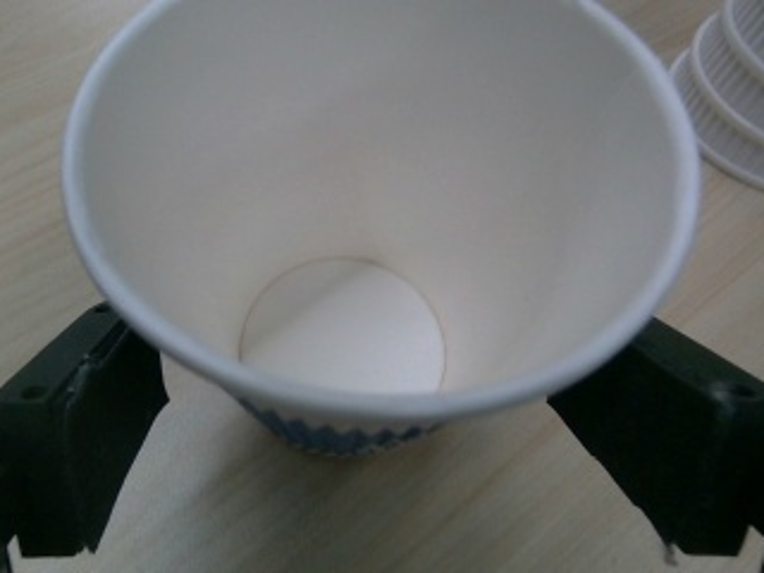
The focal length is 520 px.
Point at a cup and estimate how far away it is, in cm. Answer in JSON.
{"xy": [380, 180], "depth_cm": 13.8}
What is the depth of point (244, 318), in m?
0.153
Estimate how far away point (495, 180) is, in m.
0.100
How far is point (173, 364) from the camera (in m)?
0.148
